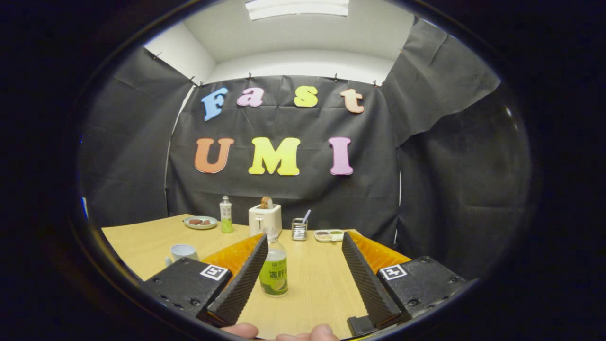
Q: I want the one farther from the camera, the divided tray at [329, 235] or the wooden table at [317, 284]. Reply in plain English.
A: The divided tray is further.
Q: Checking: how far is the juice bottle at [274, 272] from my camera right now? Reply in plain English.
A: I'd say 20.8 centimetres.
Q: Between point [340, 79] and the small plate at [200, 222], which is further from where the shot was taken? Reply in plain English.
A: Point [340, 79], I'd say.
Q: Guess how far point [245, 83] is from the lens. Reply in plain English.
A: About 106.6 centimetres.
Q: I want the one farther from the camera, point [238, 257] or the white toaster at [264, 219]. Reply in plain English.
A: The white toaster at [264, 219] is further away.
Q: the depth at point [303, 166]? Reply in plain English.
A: Maybe 96.4 centimetres.
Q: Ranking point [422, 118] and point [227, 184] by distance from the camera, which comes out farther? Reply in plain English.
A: It's point [227, 184].
